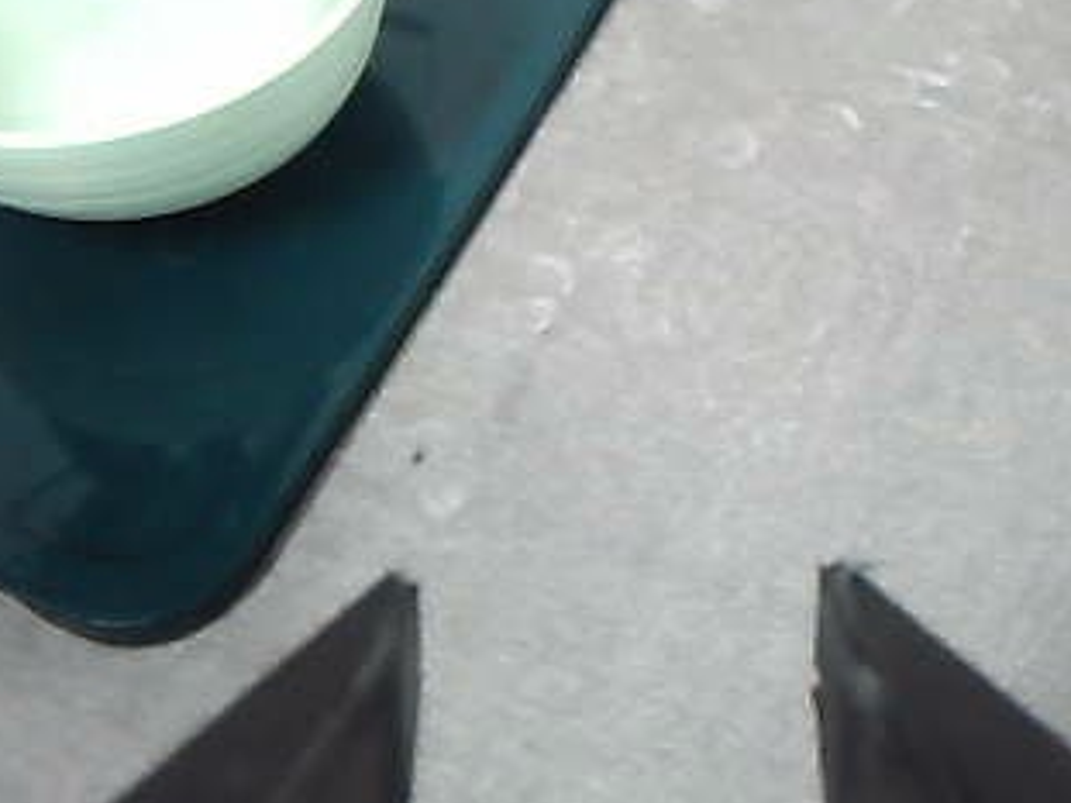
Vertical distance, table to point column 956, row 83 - 0 millimetres.
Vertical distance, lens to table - 295 millimetres.
